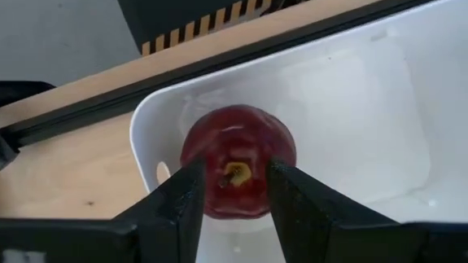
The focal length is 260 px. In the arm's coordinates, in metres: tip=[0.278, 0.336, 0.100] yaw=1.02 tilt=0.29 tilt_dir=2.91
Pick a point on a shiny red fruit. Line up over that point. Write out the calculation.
Shiny red fruit: at (239, 161)
Spot straight below the gripper: (234, 153)
Gap right in the picture: about 0.003 m
Gap up in the picture: about -0.004 m
Picture right, in the arm's axes = (cos(yaw), sin(yaw)) = (cos(1.02), sin(1.02)) = (0.523, 0.852)
Picture up, in the arm's axes = (-sin(yaw), cos(yaw)) = (-0.852, 0.523)
Move = gap right * picture right + gap up * picture up = 0.003 * (0.523, 0.852) + (-0.004) * (-0.852, 0.523) = (0.005, 0.000) m
Goal = tip + move = (0.278, 0.336) + (0.005, 0.000) = (0.283, 0.336) m
Distance to move = sqrt(0.005^2 + 0.000^2) = 0.005 m
Lined up to begin with (within 0.02 m)? 0.005 < 0.02, so yes
